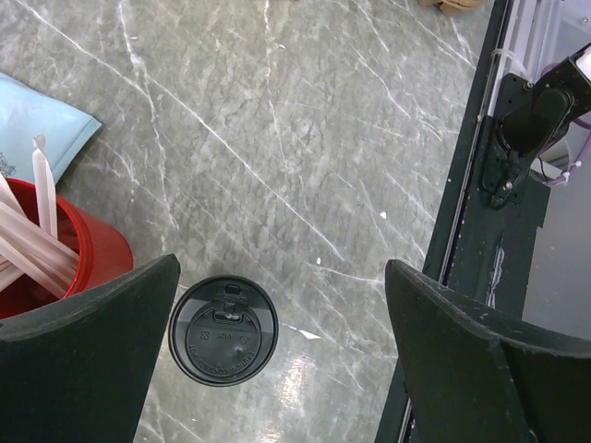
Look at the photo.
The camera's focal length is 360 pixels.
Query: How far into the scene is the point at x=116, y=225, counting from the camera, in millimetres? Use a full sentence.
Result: The point at x=116, y=225 is at a depth of 401 mm.
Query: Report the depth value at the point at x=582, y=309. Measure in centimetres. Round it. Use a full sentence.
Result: The estimated depth of the point at x=582, y=309 from the camera is 50 cm.
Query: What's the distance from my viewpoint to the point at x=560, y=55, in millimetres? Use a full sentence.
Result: The camera is separated from the point at x=560, y=55 by 581 mm.
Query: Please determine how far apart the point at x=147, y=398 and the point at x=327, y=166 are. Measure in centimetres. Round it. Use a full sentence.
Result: The 3D distance between the point at x=147, y=398 and the point at x=327, y=166 comes to 34 cm.
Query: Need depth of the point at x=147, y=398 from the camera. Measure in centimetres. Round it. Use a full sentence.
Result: Measured from the camera, the point at x=147, y=398 is 38 cm away.
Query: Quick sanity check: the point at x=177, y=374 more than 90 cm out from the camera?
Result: no
